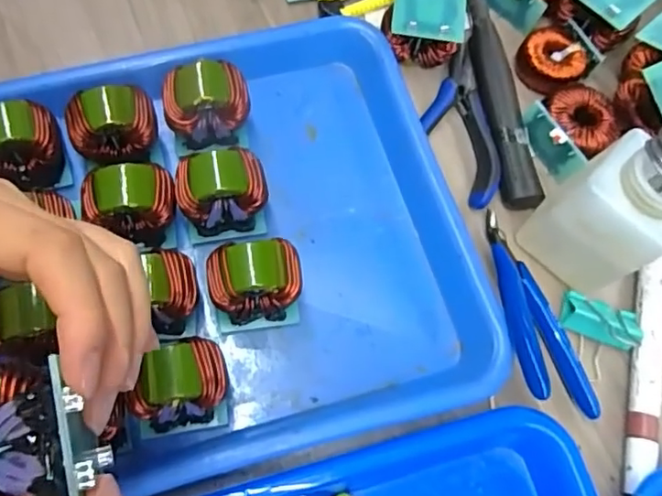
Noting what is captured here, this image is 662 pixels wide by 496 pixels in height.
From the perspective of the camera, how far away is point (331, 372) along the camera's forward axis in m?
0.317

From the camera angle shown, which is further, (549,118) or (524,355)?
(549,118)

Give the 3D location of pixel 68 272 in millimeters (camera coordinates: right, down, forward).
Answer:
(-70, 6, 145)

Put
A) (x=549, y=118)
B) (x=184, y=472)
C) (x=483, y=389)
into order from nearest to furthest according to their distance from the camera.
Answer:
(x=184, y=472) < (x=483, y=389) < (x=549, y=118)

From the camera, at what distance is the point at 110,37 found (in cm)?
38.6

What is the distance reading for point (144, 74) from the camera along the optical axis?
0.341m

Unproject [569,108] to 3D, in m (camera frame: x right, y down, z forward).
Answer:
(0.149, -0.089, 0.374)

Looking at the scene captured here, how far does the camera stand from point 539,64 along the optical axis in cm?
39.0

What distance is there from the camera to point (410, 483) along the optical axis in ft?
0.995

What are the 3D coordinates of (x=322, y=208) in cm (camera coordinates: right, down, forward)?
(-0.6, -2.5, 35.1)

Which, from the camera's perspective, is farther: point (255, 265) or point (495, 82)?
point (495, 82)

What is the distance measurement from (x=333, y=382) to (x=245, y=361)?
0.050 meters

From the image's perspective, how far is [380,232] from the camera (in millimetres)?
349

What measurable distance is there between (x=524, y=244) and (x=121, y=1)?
320mm

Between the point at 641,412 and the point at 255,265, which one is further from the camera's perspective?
the point at 641,412

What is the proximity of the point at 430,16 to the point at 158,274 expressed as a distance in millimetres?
230

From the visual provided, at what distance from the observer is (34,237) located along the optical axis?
14.5 centimetres

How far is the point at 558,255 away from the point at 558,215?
0.113ft

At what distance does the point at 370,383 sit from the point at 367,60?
20.2cm

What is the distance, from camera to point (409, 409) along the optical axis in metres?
0.289

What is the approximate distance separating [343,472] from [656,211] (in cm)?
19.5

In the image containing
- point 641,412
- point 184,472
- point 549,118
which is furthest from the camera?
point 549,118

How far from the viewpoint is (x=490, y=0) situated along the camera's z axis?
0.419 metres
